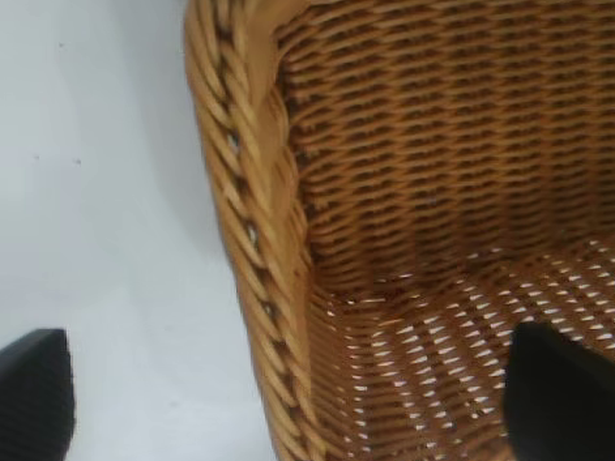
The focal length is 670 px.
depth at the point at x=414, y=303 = 0.28 meters.
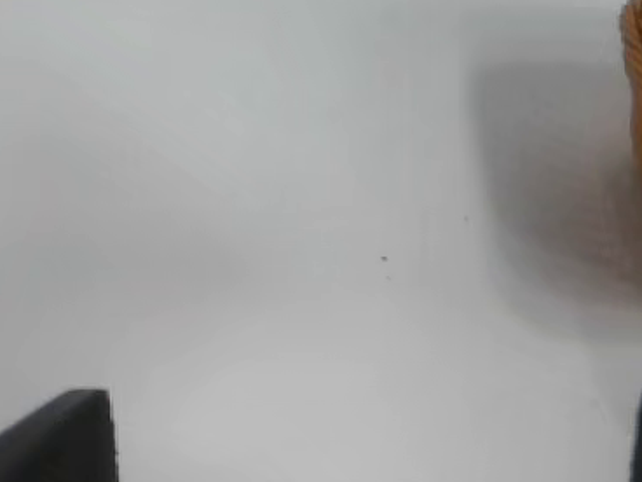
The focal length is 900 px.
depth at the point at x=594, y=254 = 0.47 meters.
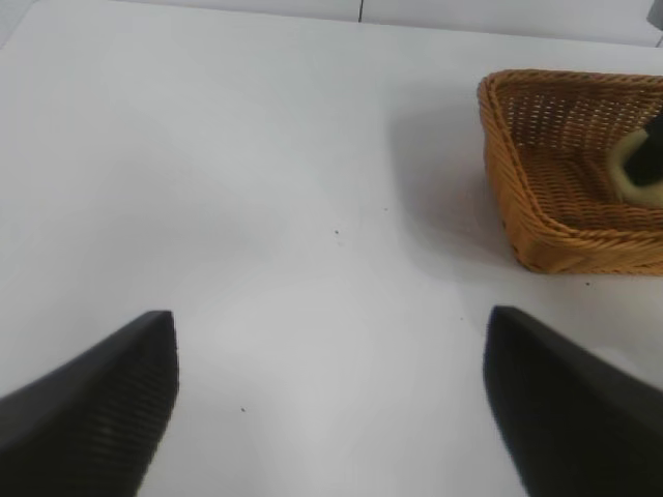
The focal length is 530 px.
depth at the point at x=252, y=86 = 0.57 meters.
